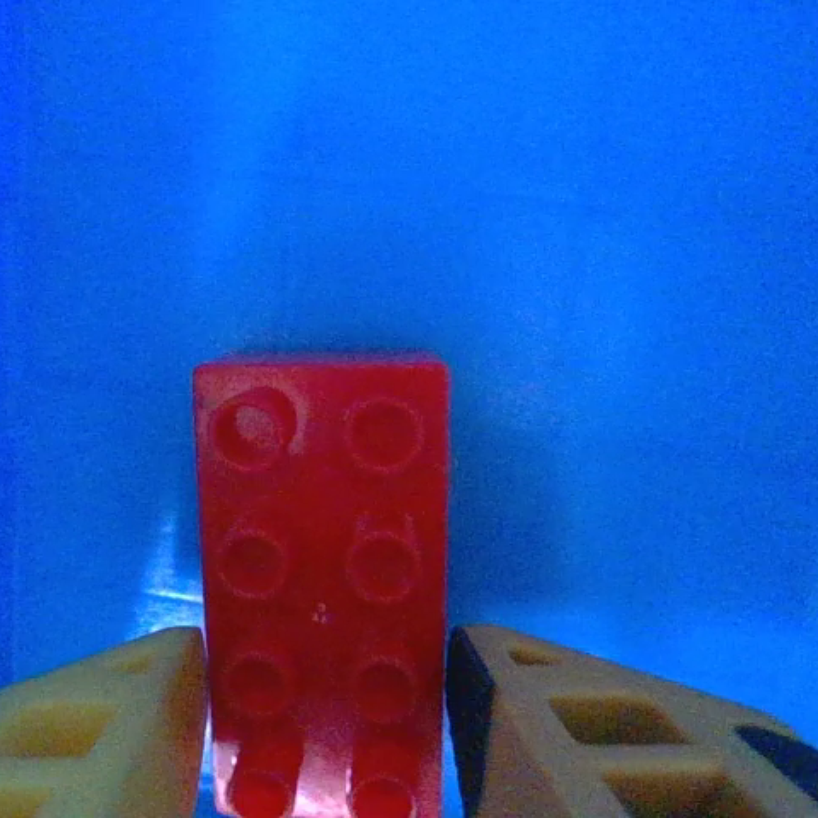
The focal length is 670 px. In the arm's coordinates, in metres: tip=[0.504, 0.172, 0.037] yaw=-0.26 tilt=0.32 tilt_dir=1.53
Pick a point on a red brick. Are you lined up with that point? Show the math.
Red brick: at (322, 563)
Spot straight below the gripper: (328, 663)
Error right in the picture ≈ 0.000 m
Error up in the picture ≈ 0.018 m
Picture right, in the arm's axes = (cos(yaw), sin(yaw)) = (cos(-0.26), sin(-0.26)) = (0.966, -0.257)
Picture up, in the arm's axes = (-sin(yaw), cos(yaw)) = (0.257, 0.966)
Move = error right * picture right + error up * picture up = 0.000 * (0.966, -0.257) + 0.018 * (0.257, 0.966) = (0.005, 0.017) m
New position = tip + move = (0.504, 0.172) + (0.005, 0.017) = (0.509, 0.189) m
Length of the move = sqrt(0.005^2 + 0.017^2) = 0.018 m
Lined up (within 0.02 m)? 0.018 < 0.02, so yes
